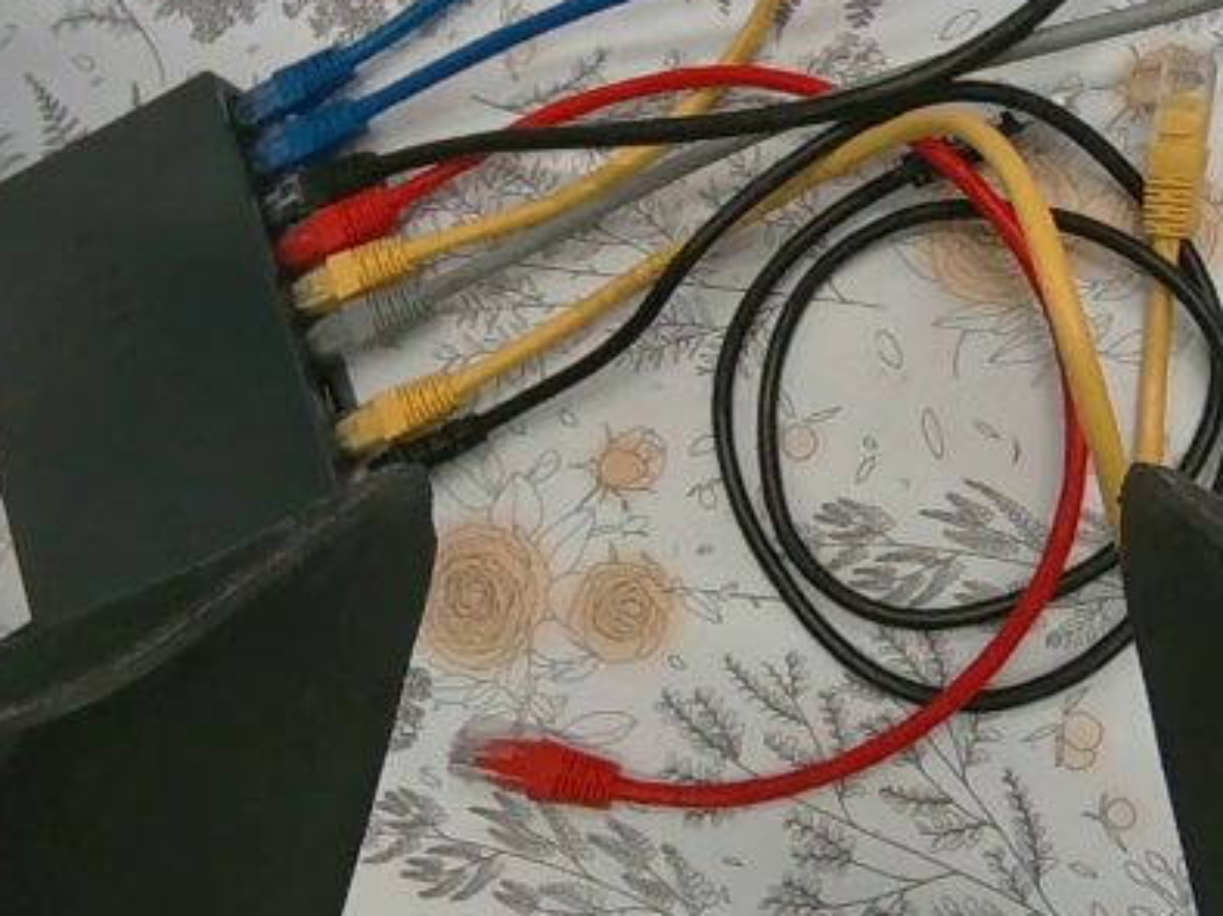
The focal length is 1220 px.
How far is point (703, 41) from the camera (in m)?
0.34
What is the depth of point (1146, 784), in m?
0.29
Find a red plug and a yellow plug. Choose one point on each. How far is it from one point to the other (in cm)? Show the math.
Red plug: at (358, 218), depth ~ 34.2 cm
Yellow plug: at (1177, 76), depth ~ 31.3 cm
Offset in the image plane ~ 22.4 cm
Depth offset = 34.2 - 31.3 = 2.9 cm
Distance = sqrt(offset in the image plane**2 + depth offset**2) = sqrt(22.4**2 + 2.9**2) = 22.6 cm
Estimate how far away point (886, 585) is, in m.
0.31
